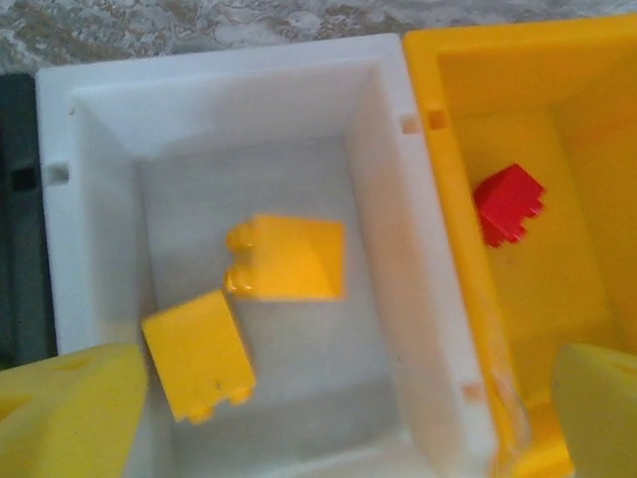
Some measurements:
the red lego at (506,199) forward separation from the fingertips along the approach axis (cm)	12
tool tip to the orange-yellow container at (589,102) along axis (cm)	16
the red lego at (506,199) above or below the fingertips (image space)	above
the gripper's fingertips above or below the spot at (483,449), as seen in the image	above
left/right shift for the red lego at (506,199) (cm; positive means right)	7
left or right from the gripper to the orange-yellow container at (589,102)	right
